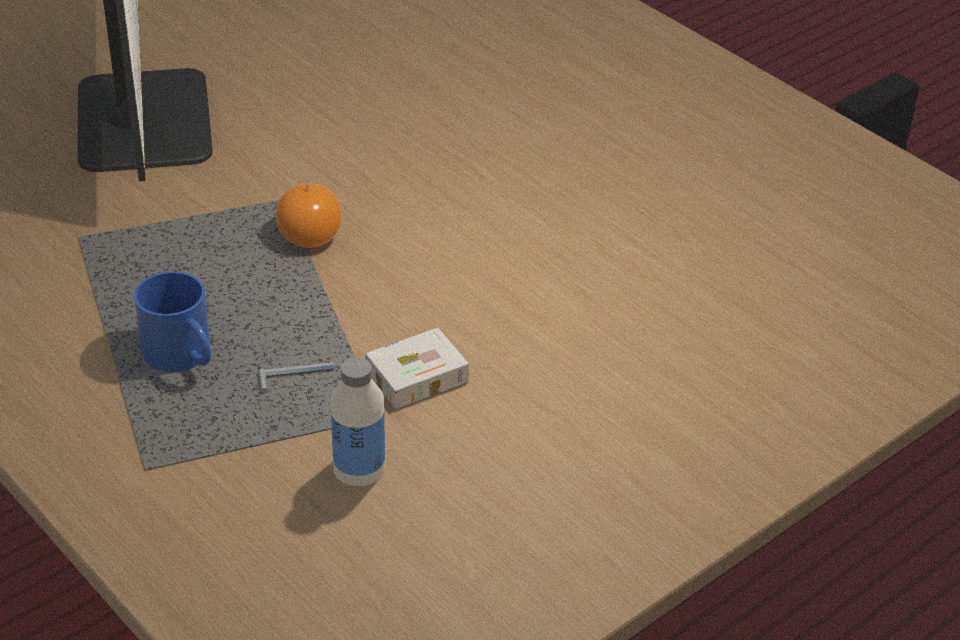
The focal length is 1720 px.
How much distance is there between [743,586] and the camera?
2.676 meters

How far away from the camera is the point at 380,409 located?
1.713m

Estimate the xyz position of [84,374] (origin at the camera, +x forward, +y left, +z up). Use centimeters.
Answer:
(188.3, 43.3, -6.0)

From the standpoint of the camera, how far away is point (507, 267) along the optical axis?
80.47 inches

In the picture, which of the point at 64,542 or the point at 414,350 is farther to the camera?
the point at 414,350

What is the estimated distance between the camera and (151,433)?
5.945 feet

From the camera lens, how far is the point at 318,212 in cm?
201.4

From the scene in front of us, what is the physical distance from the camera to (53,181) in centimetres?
215.6

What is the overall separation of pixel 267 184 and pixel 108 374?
1.267 ft

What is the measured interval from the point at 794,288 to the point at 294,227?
592mm

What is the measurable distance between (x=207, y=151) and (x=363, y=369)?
615 mm

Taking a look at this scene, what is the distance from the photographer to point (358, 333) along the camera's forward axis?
1946 mm

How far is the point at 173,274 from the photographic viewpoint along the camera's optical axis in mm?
1891

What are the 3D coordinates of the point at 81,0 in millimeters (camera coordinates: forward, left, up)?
(2499, 578, 464)

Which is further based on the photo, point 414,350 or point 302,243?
point 302,243

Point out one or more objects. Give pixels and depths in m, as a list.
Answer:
- box (417,367): 1.863 m
- bottle (357,425): 1.708 m

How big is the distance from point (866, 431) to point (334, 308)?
0.611 metres
